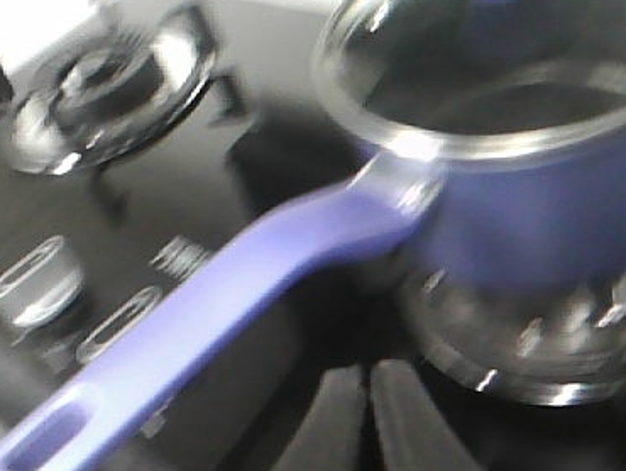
[request] Can the camera see the control dials right now?
[reply] yes
[request] Where in the image can you see a pot? Don't guess: give NOT_FOUND if it isn't shown.
[reply] (555, 153)
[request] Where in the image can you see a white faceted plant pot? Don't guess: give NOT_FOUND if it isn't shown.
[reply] NOT_FOUND
